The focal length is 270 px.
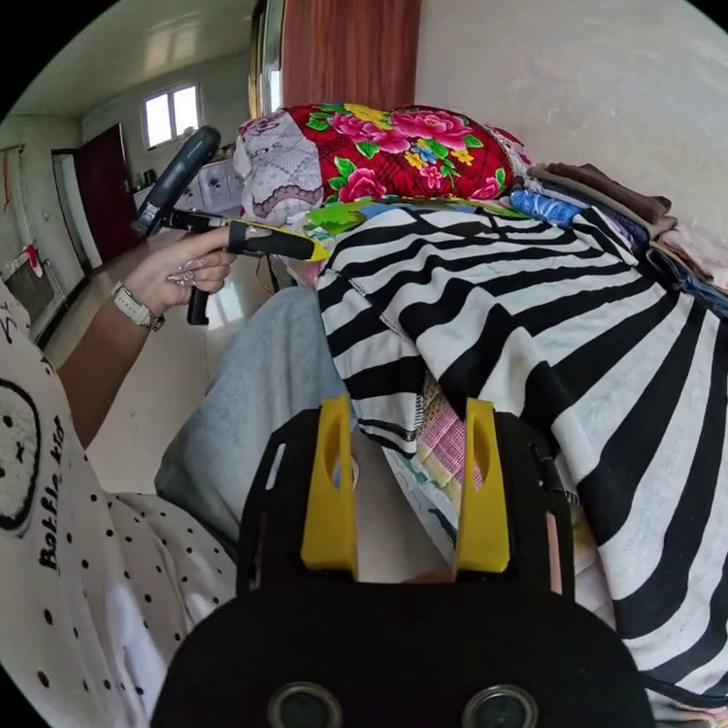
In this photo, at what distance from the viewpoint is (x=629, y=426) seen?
5.86 inches

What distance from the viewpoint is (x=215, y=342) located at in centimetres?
143.8

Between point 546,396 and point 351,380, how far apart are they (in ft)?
0.828

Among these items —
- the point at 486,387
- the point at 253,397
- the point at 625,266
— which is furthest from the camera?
the point at 625,266

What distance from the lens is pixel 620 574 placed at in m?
0.094

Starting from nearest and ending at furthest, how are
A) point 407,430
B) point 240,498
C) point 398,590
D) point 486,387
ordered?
point 398,590, point 486,387, point 407,430, point 240,498

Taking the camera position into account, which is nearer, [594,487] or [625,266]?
[594,487]

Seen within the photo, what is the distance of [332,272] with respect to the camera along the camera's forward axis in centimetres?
42.2

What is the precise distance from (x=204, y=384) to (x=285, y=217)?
0.911m

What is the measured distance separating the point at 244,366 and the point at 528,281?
0.432 meters

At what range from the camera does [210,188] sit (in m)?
3.434

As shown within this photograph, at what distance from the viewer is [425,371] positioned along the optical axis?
26.8 centimetres

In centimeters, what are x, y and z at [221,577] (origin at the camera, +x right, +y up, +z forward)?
(-16.3, -21.6, 21.7)

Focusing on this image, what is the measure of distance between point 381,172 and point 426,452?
76.4 cm

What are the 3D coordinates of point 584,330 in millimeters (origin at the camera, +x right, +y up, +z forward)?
(245, 47, 244)

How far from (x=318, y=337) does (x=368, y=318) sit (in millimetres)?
152

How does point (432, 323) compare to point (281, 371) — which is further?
point (281, 371)

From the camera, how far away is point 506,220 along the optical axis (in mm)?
605

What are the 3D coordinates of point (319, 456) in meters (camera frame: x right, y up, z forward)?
(-0.015, -0.029, 0.084)

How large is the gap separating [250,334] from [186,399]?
3.256 ft

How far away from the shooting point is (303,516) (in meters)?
0.066

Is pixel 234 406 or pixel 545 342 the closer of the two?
pixel 545 342

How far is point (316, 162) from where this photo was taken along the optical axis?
62.9 centimetres
